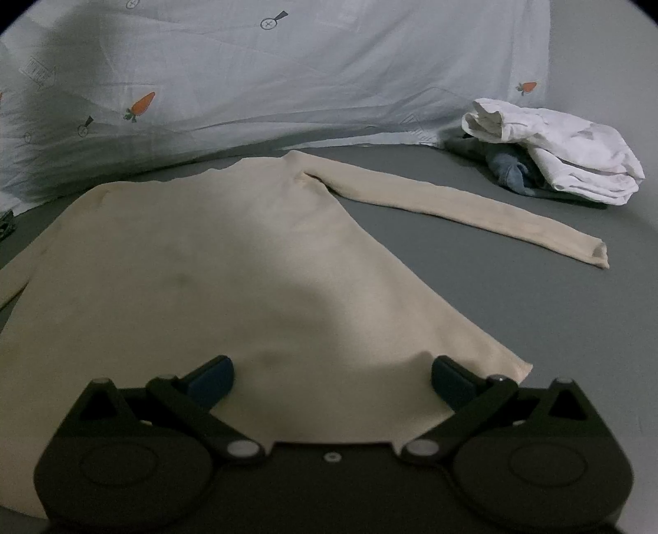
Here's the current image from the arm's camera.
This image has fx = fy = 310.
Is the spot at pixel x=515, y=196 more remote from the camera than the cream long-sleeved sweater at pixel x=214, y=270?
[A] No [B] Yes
B
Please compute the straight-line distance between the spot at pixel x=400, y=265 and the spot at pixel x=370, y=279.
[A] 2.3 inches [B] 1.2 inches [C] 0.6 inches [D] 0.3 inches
B
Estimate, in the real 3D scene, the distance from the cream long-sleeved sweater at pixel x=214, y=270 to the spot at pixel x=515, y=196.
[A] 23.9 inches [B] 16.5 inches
B
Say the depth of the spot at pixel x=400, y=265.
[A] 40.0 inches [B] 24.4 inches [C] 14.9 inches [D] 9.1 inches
D
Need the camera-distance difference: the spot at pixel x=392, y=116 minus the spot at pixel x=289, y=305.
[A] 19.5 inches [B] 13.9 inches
B
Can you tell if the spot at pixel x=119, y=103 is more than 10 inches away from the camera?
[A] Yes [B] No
A
